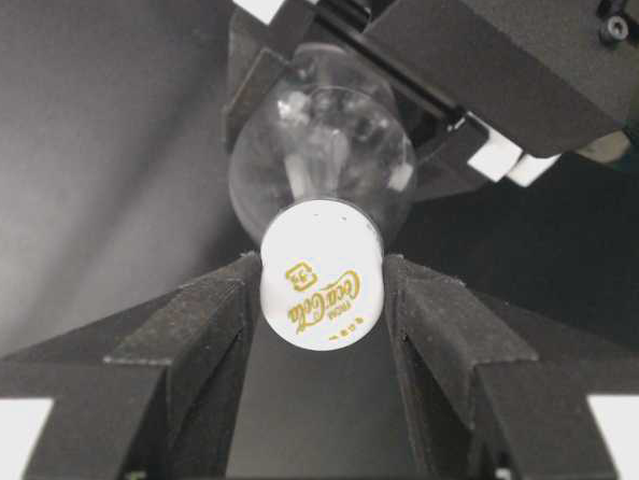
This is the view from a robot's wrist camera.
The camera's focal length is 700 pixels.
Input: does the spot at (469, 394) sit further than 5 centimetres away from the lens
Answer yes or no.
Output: yes
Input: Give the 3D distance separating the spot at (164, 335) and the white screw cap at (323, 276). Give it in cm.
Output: 7 centimetres
